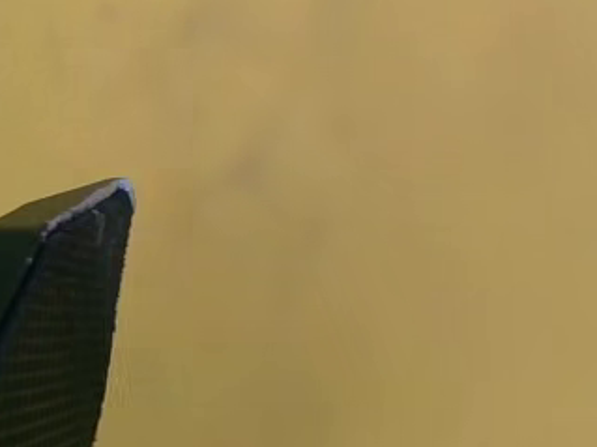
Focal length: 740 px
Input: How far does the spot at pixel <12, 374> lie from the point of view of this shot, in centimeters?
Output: 6.7 centimeters
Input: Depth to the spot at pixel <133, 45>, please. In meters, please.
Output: 0.174 meters
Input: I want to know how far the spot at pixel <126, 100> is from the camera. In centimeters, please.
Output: 17.2 centimeters
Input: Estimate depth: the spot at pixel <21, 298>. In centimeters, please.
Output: 6.8 centimeters
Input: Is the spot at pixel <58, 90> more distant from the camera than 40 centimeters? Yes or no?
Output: No
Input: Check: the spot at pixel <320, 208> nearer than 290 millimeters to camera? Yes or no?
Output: Yes
